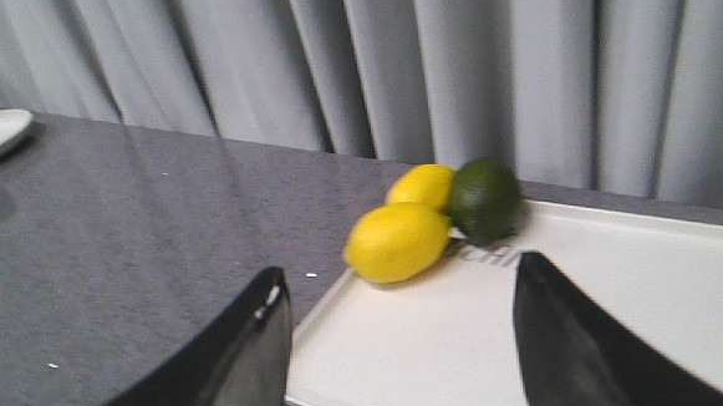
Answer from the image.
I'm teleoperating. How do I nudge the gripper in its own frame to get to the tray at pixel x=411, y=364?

right 0.7 centimetres, then down 24.0 centimetres, then forward 26.4 centimetres

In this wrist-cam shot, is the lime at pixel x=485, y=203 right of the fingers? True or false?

true

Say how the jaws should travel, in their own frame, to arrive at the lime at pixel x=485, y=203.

right 7.2 centimetres, then down 16.2 centimetres, then forward 36.9 centimetres

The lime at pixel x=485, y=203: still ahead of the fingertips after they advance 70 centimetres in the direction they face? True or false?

false

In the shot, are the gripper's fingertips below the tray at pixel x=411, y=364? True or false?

false

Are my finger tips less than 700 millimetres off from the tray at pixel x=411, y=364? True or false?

true

